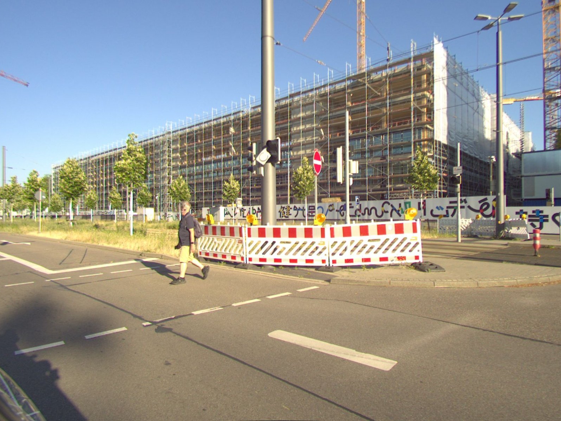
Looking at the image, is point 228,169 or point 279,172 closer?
point 279,172

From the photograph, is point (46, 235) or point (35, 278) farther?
point (46, 235)

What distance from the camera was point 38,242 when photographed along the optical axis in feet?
61.3

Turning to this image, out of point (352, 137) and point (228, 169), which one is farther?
point (228, 169)

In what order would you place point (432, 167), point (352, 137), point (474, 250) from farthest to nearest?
1. point (352, 137)
2. point (432, 167)
3. point (474, 250)

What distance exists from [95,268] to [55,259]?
298 cm

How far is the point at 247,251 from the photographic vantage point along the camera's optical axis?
12244 millimetres

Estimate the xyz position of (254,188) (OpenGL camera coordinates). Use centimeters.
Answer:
(-467, 378, -6185)

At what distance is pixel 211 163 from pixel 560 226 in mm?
58610

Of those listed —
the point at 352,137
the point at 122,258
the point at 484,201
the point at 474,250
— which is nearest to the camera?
the point at 122,258

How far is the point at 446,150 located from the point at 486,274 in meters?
45.5

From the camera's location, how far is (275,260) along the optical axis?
8636 mm

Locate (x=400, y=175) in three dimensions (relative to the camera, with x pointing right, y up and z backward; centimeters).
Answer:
(1504, 421, -4383)

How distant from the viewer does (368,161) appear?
1918 inches

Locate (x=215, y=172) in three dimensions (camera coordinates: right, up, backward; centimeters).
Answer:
(-1291, 750, -7009)

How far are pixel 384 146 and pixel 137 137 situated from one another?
1324 inches

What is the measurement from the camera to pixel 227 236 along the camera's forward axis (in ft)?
30.8

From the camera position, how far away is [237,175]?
6688cm

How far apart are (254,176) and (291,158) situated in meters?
7.90

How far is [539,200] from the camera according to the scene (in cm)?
4594

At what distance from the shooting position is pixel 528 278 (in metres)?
6.50

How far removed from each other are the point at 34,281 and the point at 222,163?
63725mm

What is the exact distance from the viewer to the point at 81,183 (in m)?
26.2
